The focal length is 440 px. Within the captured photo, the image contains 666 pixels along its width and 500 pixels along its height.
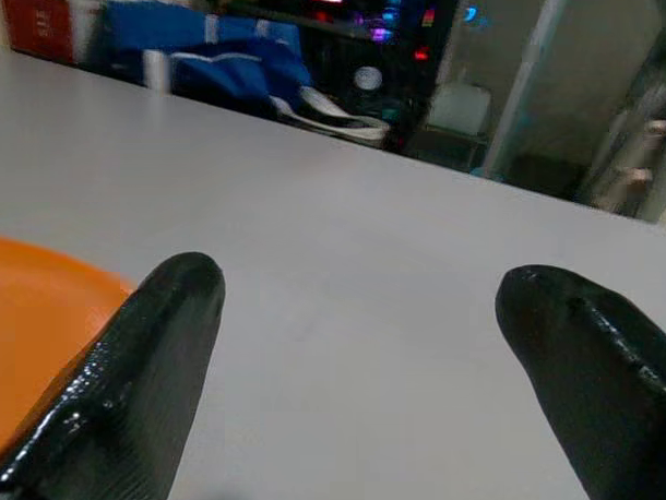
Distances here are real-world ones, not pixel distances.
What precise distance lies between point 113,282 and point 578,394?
0.214m

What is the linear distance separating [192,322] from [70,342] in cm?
14.2

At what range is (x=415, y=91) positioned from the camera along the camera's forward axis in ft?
3.404

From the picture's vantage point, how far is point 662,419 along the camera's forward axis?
61 millimetres

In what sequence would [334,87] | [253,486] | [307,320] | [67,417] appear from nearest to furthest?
[67,417] < [253,486] < [307,320] < [334,87]

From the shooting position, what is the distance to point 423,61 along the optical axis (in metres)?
1.089

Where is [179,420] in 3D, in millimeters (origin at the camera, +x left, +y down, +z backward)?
(27, 30, -77)

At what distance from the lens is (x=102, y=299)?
0.213m

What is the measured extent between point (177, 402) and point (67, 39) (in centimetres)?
90.6

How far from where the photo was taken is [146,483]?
0.218 feet

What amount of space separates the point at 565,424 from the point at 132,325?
0.253 feet

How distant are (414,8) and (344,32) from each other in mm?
260

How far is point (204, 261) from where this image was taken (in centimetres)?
9.5

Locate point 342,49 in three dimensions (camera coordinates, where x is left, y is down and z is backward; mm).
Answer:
(-19, -417, -925)

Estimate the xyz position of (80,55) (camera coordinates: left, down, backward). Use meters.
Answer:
(0.446, -0.344, -0.780)

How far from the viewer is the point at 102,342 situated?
0.065 metres

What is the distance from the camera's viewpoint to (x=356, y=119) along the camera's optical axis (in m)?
0.755

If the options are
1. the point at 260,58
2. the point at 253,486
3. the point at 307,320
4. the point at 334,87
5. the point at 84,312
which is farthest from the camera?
the point at 334,87

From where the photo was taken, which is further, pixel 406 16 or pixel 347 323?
pixel 406 16

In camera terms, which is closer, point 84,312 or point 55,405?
point 55,405

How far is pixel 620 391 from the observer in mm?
66

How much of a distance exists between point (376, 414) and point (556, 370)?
5.27 inches

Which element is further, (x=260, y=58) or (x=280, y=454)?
(x=260, y=58)
